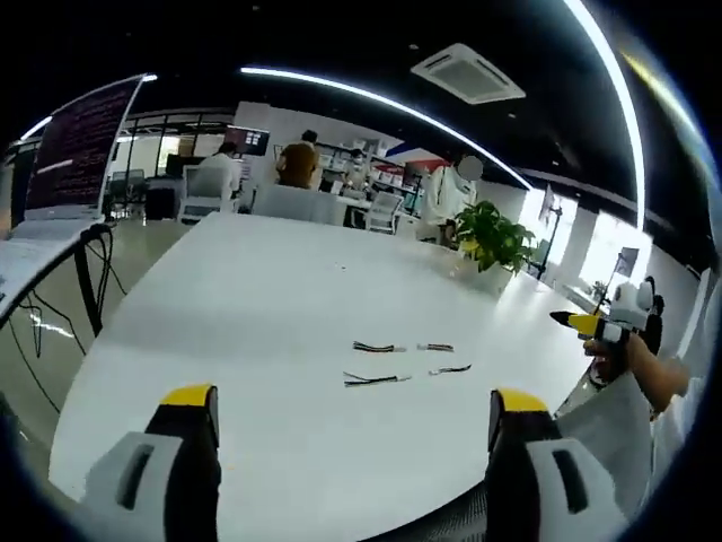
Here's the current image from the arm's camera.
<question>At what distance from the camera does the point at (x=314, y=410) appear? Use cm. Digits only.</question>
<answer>23.7</answer>
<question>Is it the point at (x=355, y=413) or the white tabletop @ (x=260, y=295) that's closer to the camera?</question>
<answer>point at (x=355, y=413)</answer>
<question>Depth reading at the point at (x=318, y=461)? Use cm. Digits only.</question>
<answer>18.0</answer>
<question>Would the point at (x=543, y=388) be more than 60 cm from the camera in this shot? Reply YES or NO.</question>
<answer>NO.</answer>
